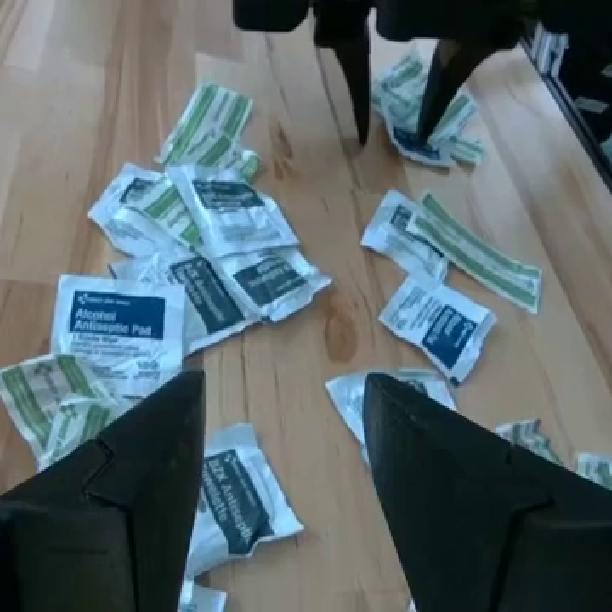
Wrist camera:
Toward which side of the frame must the pale green-striped strip packet near x=507, y=277 be moved to get to the white pad packet near x=119, y=317? Say left or right.
left
Do you think the white pad packet near x=119, y=317 is too wide for the gripper fingers if they open to 8 centimeters? True or false?
false
